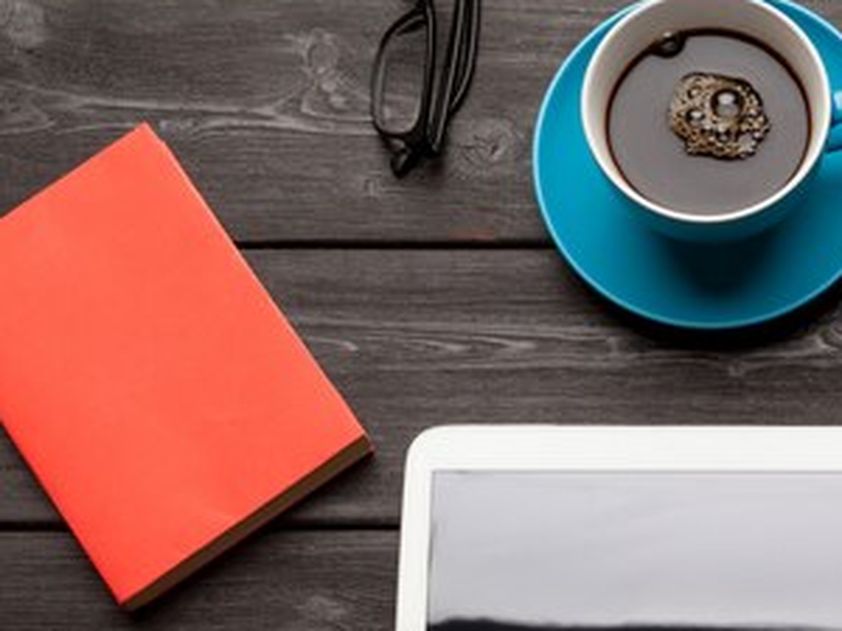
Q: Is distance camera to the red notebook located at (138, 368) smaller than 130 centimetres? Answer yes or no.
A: yes
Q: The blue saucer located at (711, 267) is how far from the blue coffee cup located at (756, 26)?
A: 9.5 centimetres
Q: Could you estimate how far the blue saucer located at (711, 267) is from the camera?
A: 79.7 centimetres
